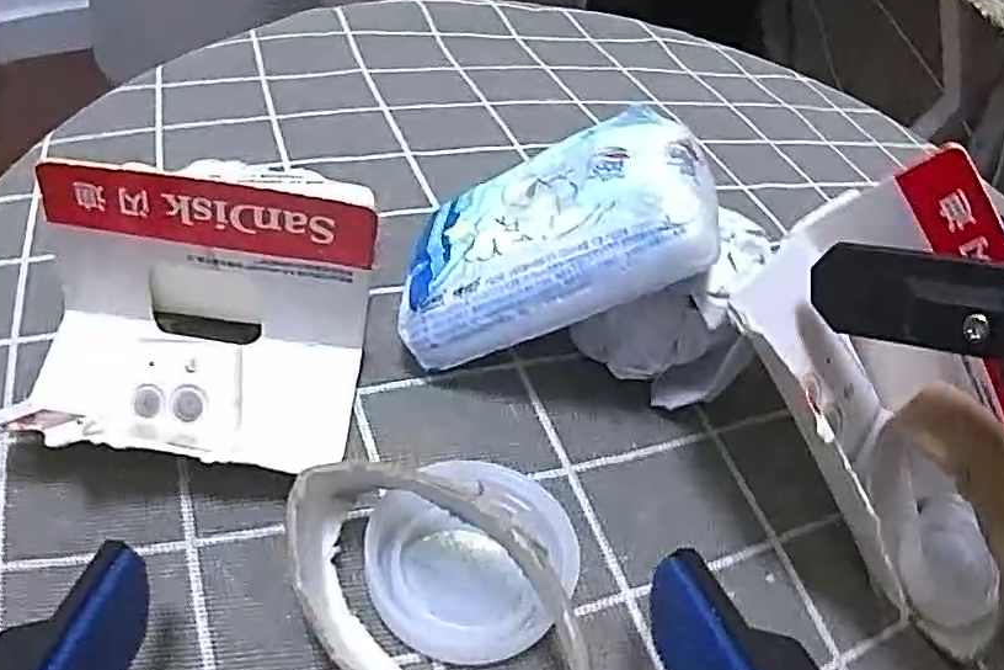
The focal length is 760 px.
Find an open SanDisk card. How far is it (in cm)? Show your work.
Position in the image: (206, 301)
Endpoints: (162, 452), (194, 162)
Size in pixels = √((194 − 162)² + (452 − 162)²) = 292 px
Actual size ≈ 6.1 cm
Depth = focal length × actual size / size in pixels = 760 × 6.1 / 292 = 15.9 cm
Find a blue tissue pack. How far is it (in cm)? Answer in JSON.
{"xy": [562, 239], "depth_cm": 14.9}
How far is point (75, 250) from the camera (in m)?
0.161
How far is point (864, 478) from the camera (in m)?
0.134
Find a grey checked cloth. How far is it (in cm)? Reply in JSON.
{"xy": [525, 91], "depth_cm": 28.9}
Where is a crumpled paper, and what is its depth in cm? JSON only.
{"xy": [661, 325], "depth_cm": 15.9}
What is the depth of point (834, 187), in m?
0.268
